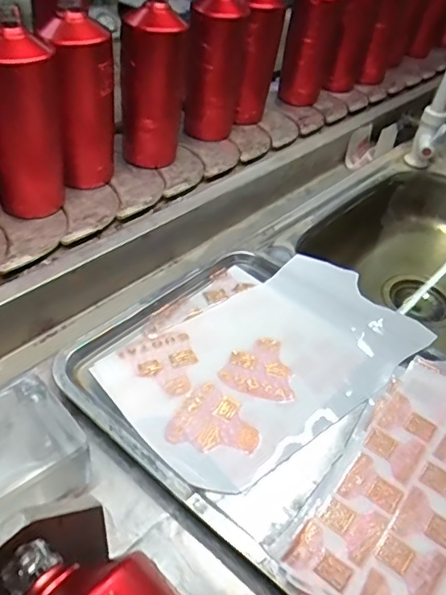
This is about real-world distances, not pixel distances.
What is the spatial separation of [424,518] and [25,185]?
1.688 feet

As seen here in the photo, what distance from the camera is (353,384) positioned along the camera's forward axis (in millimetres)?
509

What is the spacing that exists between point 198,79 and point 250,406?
1.711 feet

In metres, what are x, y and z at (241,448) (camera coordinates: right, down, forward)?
(0.015, 0.124, 0.445)

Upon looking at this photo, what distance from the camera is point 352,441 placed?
1.520 feet

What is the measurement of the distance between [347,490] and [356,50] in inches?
34.86

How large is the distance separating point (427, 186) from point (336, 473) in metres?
0.638

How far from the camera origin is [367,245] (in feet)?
3.351

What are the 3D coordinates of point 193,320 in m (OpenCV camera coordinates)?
(-0.030, 0.023, 0.553)

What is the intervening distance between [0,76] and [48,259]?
0.188 m

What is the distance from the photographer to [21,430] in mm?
386

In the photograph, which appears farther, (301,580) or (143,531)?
(143,531)

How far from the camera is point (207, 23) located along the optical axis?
72.7cm

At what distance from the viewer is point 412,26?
118.9cm

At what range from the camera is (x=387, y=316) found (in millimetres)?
559

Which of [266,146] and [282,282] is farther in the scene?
[266,146]

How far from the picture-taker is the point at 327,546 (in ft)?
1.270

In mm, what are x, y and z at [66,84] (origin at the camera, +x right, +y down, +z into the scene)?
(-173, -236, 587)

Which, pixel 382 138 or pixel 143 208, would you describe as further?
pixel 382 138

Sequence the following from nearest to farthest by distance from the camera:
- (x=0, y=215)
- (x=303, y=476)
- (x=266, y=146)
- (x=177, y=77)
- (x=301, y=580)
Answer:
1. (x=301, y=580)
2. (x=303, y=476)
3. (x=0, y=215)
4. (x=177, y=77)
5. (x=266, y=146)

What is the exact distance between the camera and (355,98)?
1.034m

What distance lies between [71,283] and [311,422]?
0.278 metres

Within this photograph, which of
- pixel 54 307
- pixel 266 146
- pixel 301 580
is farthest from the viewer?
pixel 266 146
